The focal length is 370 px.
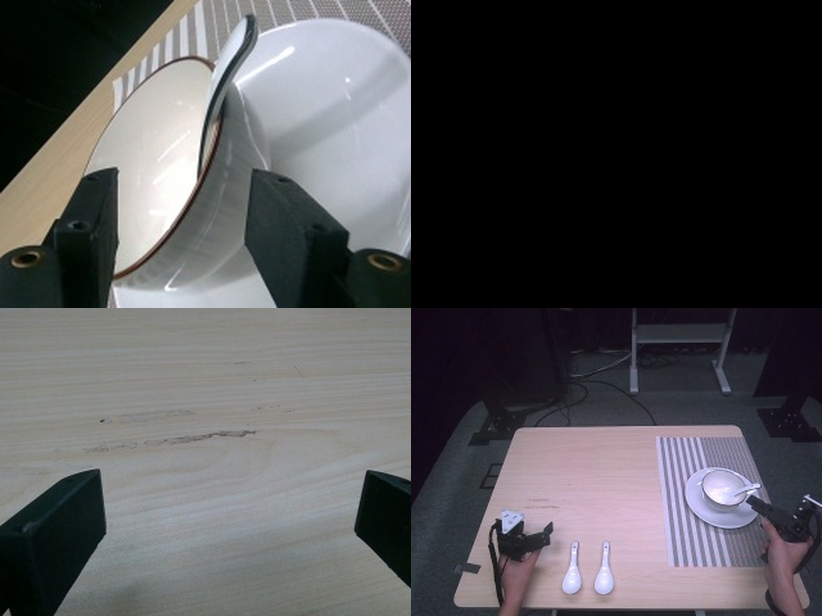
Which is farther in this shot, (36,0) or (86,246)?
(36,0)

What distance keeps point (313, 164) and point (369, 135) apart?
0.027m

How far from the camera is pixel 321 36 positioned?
206mm

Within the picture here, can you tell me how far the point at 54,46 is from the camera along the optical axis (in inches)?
56.53

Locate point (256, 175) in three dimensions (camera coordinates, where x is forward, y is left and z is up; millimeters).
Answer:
(99, -13, -6)

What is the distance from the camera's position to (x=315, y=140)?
7.51 inches

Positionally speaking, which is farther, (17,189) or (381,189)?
(17,189)

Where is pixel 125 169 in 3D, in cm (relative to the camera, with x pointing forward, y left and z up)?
(21.8, 4.9, -0.9)

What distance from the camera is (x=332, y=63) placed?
0.648ft

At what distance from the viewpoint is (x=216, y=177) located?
5.36 inches

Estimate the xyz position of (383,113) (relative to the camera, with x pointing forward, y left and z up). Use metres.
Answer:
(0.166, -0.073, 0.017)

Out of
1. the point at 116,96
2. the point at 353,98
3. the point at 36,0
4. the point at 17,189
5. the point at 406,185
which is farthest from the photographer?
the point at 36,0

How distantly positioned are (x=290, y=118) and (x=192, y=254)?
102mm

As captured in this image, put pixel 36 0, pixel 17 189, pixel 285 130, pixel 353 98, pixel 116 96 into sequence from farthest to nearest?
1. pixel 36 0
2. pixel 17 189
3. pixel 116 96
4. pixel 285 130
5. pixel 353 98

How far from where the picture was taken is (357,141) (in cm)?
17.3

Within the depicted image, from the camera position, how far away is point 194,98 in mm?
197

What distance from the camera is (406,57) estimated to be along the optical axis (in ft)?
0.536

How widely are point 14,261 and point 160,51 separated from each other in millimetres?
369

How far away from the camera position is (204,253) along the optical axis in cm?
14.6

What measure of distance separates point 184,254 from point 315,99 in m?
0.111

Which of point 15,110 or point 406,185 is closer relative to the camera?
point 406,185

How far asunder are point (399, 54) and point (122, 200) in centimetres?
15.3

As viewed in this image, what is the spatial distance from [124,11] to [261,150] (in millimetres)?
1543
